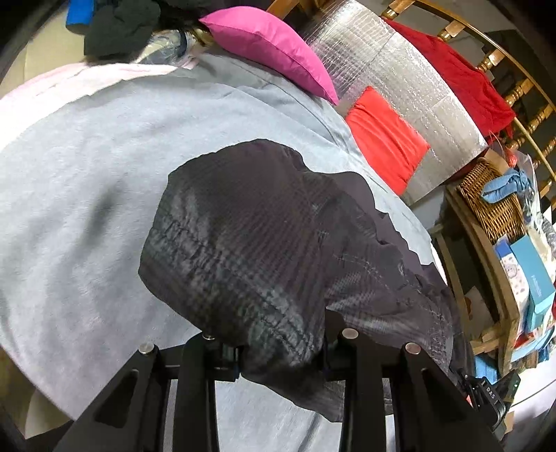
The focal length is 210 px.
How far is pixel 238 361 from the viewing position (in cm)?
7.4

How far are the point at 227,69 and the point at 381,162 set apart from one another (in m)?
0.643

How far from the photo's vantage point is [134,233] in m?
0.138

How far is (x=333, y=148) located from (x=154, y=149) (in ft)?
1.451

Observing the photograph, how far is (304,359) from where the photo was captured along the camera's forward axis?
0.075 metres

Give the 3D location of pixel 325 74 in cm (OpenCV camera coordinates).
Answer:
(12.6, -42.9, 42.4)

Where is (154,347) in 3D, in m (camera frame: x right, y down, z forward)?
(-0.049, 0.043, 0.066)

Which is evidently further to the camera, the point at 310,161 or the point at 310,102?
the point at 310,102

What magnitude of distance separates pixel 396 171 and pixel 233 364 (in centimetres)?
91.8

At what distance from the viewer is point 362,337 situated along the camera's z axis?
0.075 meters

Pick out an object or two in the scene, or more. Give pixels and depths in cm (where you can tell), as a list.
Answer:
- red cloth [462,72]
- bed [70,173]
- silver foil-quilted roll [410,87]: 64.1 cm

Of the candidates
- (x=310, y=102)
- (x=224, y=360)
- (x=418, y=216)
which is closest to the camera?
(x=224, y=360)

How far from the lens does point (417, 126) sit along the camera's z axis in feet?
2.460

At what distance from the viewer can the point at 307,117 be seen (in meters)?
0.480

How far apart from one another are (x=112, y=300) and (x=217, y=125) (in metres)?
0.271

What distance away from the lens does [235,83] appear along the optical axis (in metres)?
0.419

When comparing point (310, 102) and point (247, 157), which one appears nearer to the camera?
point (247, 157)

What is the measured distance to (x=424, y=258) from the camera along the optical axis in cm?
56.0
